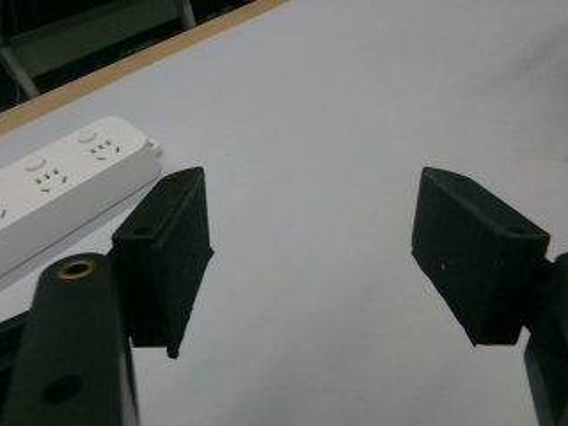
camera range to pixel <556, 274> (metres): 0.072
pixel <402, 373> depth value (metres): 0.178
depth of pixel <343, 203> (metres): 0.261
